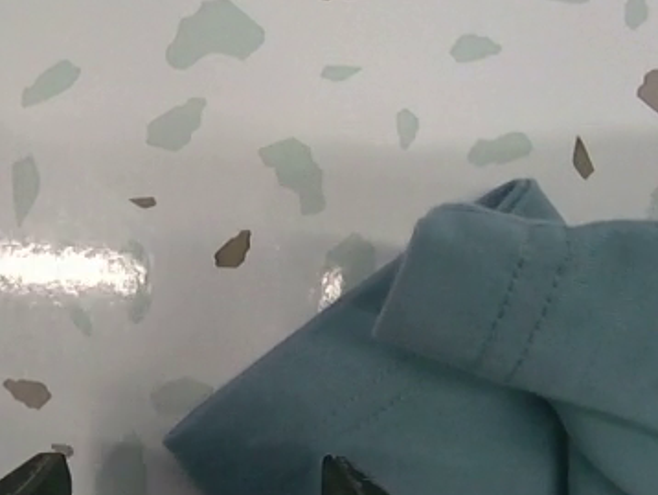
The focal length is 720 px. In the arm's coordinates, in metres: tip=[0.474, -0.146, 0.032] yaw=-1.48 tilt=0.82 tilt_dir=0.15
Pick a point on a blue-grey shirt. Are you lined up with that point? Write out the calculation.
Blue-grey shirt: pixel (589, 402)
Going straight down, the gripper lands at: (200, 456)
Error right in the image ~ 0.071 m
Error up in the image ~ 0.017 m
Image right, in the arm's axes = (cos(yaw), sin(yaw)) = (cos(-1.48), sin(-1.48)) = (0.091, -0.996)
Image up, in the arm's axes = (-sin(yaw), cos(yaw)) = (0.996, 0.091)
Move = error right * image right + error up * image up = 0.071 * (0.091, -0.996) + 0.017 * (0.996, 0.091) = (0.023, -0.069) m
New position = tip + move = (0.474, -0.146) + (0.023, -0.069) = (0.497, -0.215) m
Distance to move = sqrt(0.023**2 + (-0.069)**2) = 0.073 m
Lined up (within 0.02 m)? 0.073 >= 0.02, so no
